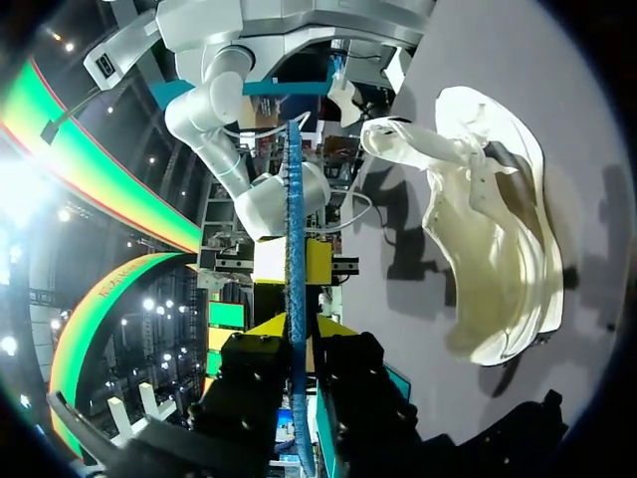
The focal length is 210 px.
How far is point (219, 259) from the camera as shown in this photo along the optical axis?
0.607 feet

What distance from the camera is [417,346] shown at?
1.030 feet

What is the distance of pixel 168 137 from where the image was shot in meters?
4.376

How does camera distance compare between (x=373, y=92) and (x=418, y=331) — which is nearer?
(x=418, y=331)

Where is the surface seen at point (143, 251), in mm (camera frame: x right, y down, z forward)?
(-4360, 340, 4205)

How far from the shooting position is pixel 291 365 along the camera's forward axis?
0.254ft

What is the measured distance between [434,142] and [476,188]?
4.2cm

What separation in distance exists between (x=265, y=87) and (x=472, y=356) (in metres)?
2.911

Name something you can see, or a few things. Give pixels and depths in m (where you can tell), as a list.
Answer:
- shoe (498, 229)
- insole (295, 249): 0.086 m

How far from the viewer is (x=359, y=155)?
2869mm

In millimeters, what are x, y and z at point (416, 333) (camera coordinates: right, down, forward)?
(195, 175, 327)

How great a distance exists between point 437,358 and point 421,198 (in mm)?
278

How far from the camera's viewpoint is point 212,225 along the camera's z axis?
2365mm

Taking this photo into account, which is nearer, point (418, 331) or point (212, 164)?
point (418, 331)

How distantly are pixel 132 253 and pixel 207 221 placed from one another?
3483mm

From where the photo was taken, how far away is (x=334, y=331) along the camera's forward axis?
86 mm

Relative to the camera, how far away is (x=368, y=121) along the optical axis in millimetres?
139

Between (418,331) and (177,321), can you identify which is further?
(177,321)
